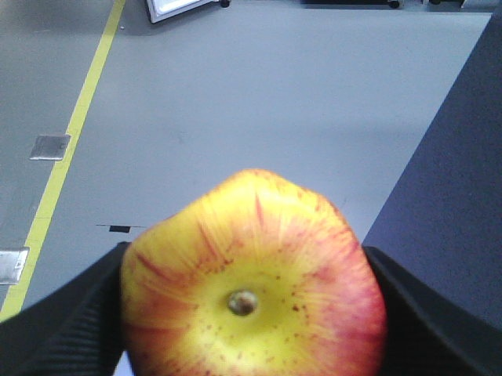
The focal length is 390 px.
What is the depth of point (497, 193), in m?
0.473
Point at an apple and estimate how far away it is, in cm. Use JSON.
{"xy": [253, 282], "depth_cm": 9.2}
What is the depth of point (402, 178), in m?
0.779
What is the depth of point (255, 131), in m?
1.445
